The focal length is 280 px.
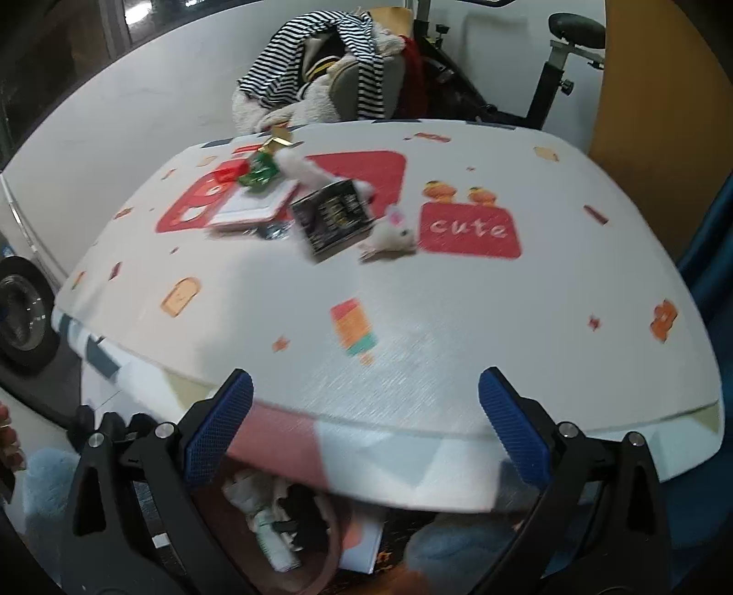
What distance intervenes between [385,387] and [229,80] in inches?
49.25

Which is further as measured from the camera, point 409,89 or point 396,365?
point 409,89

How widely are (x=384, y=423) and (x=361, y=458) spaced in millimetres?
25

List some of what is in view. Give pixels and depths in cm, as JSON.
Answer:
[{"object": "counter", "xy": [458, 366], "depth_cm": 16.5}, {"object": "white toy mouse", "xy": [392, 234], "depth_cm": 22.1}]

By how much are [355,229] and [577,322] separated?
0.20 m

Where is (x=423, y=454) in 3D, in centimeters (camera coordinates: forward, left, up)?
(13.8, -3.1, -9.0)

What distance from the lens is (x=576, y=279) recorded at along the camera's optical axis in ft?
0.63

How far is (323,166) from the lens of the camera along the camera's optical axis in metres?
0.36

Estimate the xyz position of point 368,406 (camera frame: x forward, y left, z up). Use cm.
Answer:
(15.8, 0.0, -6.7)

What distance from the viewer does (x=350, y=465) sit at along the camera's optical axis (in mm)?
141

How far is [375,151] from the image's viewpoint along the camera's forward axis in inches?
14.68

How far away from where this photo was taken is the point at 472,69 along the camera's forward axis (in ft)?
3.00

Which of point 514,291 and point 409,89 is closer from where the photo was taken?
point 514,291

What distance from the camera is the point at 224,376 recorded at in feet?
0.59

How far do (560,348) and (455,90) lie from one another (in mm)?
1087

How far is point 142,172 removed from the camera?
80.8cm

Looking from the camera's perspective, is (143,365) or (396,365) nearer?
(396,365)

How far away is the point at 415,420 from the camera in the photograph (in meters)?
0.15
